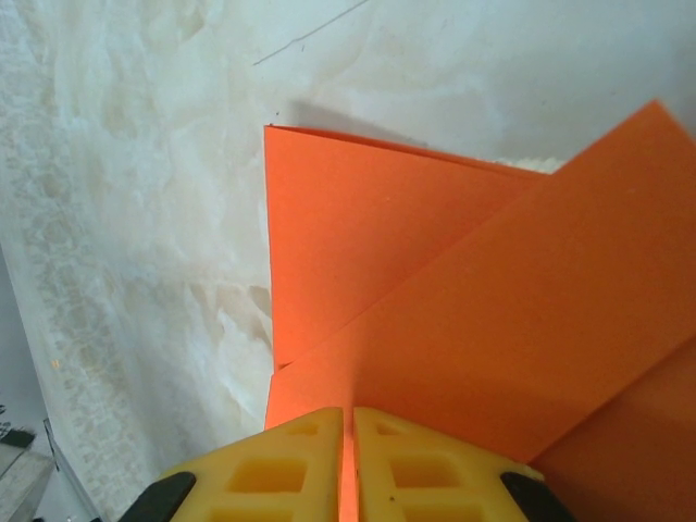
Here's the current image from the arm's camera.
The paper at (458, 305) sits 3 inches from the camera.
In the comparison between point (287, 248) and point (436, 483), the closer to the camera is point (436, 483).
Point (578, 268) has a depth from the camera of 2 inches.
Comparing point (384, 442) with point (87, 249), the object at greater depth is point (87, 249).
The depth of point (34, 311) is 15 inches.
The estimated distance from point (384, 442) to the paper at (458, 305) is 1 inch.
